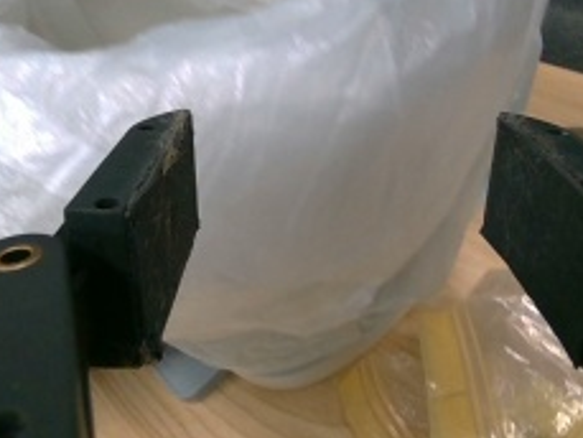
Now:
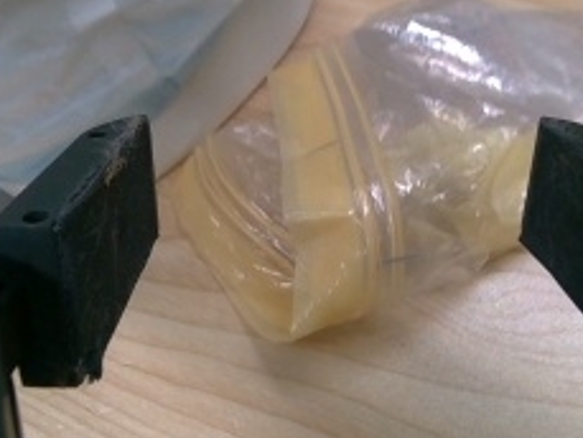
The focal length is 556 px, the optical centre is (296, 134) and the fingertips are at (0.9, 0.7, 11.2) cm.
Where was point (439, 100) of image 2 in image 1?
[537, 373]
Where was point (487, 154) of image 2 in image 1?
[569, 424]
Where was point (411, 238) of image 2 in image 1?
out of view
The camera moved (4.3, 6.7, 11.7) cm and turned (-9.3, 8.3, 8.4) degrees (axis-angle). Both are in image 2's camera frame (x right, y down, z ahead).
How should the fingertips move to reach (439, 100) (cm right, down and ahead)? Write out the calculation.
In image 1: (537, 373)
Lens distortion: small
With the camera's turn undone = (537, 373) rotated by (9.3, -8.3, -8.4) degrees = (460, 235)
Parallax in y = 235 - 100 = 135 px
Pixels from centre = 235 - 134 = 101 px
Depth = (focal length × move down - pixels from centre × move ahead) / parallax = (556 × 6.7 - 101 × 11.7) / 135 = (3725.2 - 1181.7) / 135 = 2543.5 / 135 = 18.8 cm
Right of the camera = (x - centre x) × depth / focal length = (439 - 296) × 18.8 / 556 = 4.8 cm
Down from the camera = (y - centre y) × depth / focal length = (100 - 134) × 18.8 / 556 = -1.1 cm
From the fingertips = (right, down, depth) - fingertips = (4.8, -1.1, 18.8) - (0.9, 0.7, 11.2) = (3.9, -1.8, 7.6) cm
Between the fingers? no
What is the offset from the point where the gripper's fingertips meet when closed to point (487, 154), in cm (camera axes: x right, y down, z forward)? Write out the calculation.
In image 1: (569, 424)
Lens distortion: small
With the camera's turn undone = (569, 424) rotated by (9.3, -8.3, -8.4) degrees = (490, 273)
Parallax in y = 273 - 154 = 119 px
Pixels from centre = 273 - 134 = 139 px
Depth = (focal length × move down - pixels from centre × move ahead) / parallax = (556 × 6.7 - 139 × 11.7) / 119 = (3725.2 - 1626.3) / 119 = 2098.9 / 119 = 17.6 cm
Right of the camera = (x - centre x) × depth / focal length = (487 - 296) × 17.6 / 556 = 6.0 cm
Down from the camera = (y - centre y) × depth / focal length = (154 - 134) × 17.6 / 556 = 0.6 cm
From the fingertips = (right, down, depth) - fingertips = (6.0, 0.6, 17.6) - (0.9, 0.7, 11.2) = (5.1, -0.1, 6.4) cm
Between the fingers? no
